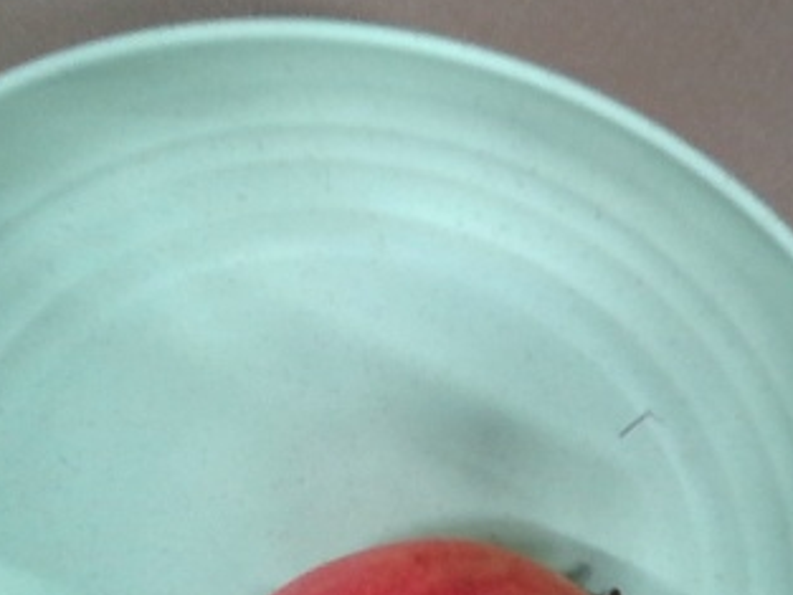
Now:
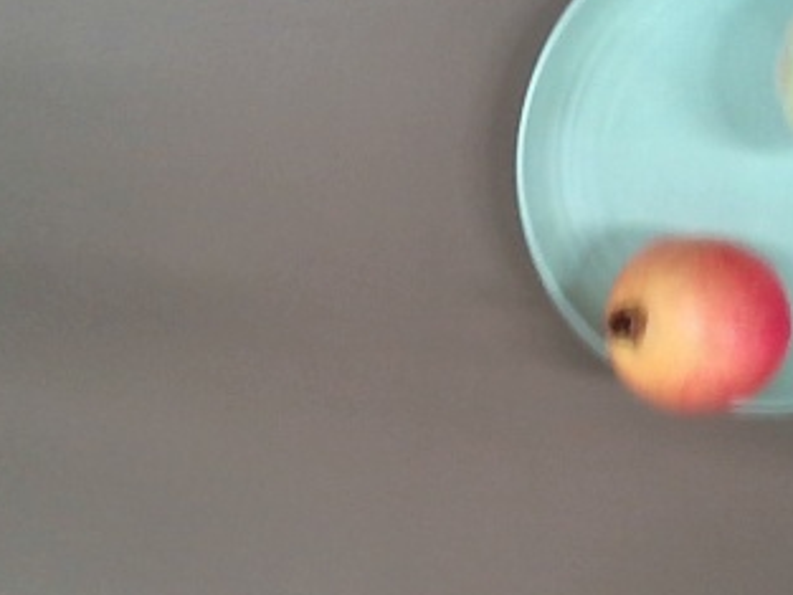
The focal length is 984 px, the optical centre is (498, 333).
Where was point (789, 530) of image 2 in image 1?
out of view
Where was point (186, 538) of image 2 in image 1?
out of view
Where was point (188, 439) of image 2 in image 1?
out of view
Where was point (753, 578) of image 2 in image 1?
out of view
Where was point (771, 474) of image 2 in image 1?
out of view
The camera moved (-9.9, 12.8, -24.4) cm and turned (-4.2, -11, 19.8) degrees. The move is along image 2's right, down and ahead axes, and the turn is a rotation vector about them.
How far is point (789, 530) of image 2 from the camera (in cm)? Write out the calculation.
Match in image 1: out of view, so can't triangulate
Depth by eye ≈ 49.9 cm
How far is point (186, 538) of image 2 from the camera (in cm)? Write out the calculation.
Match in image 1: out of view, so can't triangulate
Depth by eye ≈ 54.2 cm
